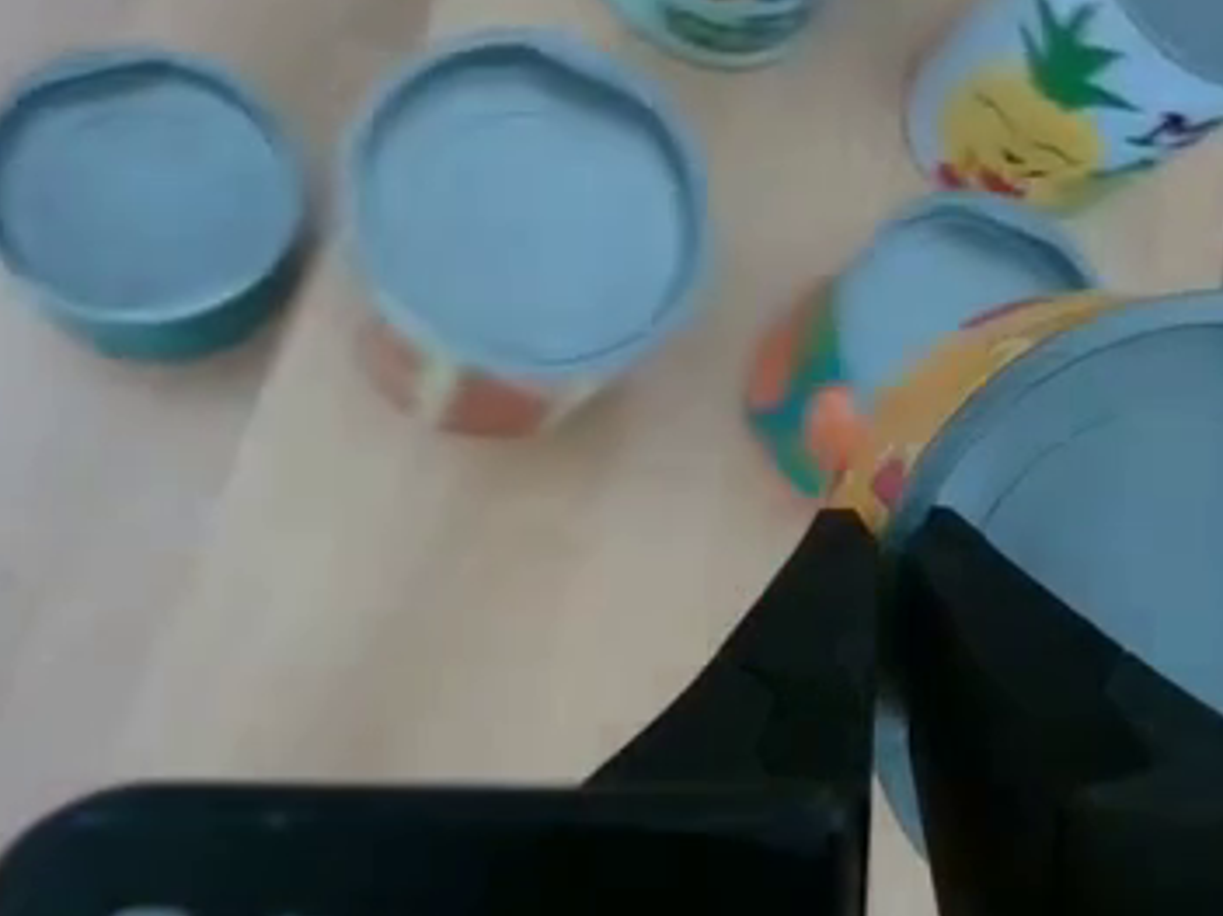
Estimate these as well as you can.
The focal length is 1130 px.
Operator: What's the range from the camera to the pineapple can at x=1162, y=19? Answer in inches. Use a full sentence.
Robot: The camera sees the pineapple can at x=1162, y=19 at a depth of 8.8in.
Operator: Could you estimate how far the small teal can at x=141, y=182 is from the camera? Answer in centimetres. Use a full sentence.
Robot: Measured from the camera, the small teal can at x=141, y=182 is 24.6cm away.
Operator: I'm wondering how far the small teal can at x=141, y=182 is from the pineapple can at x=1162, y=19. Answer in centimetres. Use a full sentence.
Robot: The vector from the pineapple can at x=1162, y=19 to the small teal can at x=141, y=182 has a length of 21.9cm.
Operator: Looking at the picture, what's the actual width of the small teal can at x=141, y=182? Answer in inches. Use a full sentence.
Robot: The real width of the small teal can at x=141, y=182 is roughly 2.7in.
